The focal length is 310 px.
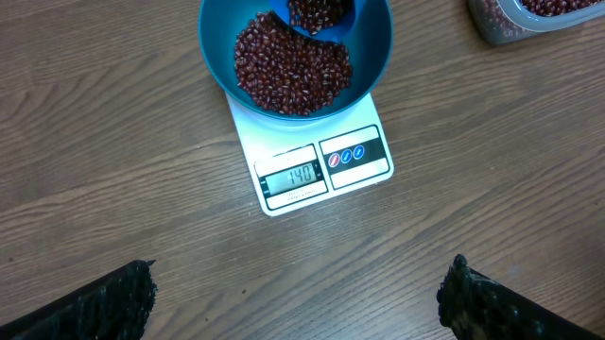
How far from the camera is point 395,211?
1.162 ft

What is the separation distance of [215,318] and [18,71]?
35.7cm

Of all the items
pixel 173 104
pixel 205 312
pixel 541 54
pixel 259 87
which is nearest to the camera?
pixel 259 87

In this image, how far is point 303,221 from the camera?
1.137ft

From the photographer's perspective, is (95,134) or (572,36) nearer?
(95,134)

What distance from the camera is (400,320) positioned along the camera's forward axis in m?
0.341

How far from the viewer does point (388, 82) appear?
0.371 meters

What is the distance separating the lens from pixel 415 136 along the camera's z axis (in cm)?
36.5

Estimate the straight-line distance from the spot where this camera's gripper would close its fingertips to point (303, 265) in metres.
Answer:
0.256

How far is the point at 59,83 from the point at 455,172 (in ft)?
1.546

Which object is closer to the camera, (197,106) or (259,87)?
(259,87)

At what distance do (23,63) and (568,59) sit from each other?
0.661 metres

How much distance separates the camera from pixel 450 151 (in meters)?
0.366

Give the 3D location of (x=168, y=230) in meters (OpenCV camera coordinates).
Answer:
(-0.148, 0.066, 0.336)

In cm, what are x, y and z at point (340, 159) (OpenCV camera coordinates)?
(4.1, -1.3, 33.8)

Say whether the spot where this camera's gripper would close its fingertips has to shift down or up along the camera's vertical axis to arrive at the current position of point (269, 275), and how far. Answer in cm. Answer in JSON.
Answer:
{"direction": "down", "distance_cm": 8.1}

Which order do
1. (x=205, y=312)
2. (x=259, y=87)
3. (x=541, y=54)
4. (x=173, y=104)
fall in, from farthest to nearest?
(x=541, y=54) → (x=173, y=104) → (x=205, y=312) → (x=259, y=87)

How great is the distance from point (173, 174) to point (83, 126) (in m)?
0.116

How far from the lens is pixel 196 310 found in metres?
0.329

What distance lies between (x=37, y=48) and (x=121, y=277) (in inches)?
16.15

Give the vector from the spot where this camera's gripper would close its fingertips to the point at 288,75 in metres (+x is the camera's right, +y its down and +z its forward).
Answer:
(-0.014, -0.129, 0.210)

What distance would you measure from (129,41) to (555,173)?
537mm

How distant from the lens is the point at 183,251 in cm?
33.5

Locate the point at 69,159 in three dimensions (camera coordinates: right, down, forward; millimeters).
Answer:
(-261, -13, 338)

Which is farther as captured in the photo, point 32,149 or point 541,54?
point 541,54

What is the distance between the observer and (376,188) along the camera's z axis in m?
0.356

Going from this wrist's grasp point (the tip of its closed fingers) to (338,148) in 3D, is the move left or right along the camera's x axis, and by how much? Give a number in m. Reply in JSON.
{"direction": "right", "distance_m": 0.040}
